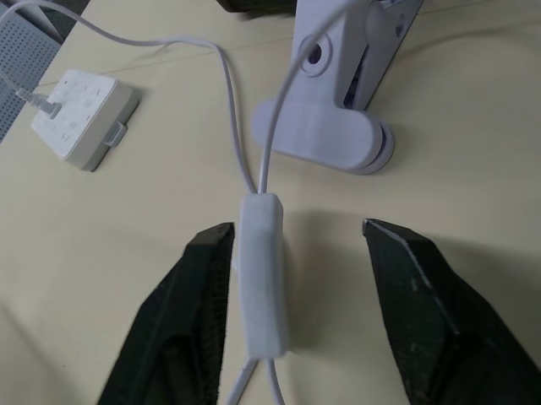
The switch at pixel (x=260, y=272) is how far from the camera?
12.7 centimeters

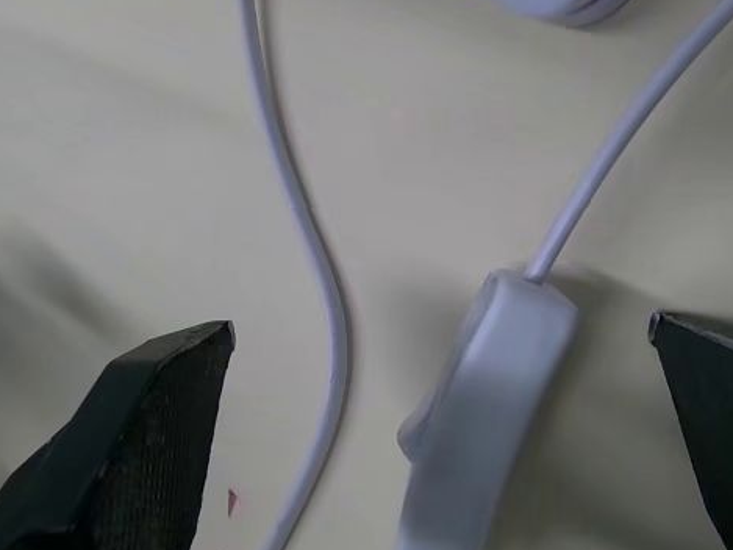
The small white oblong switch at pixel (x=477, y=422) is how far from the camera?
10.0 centimeters

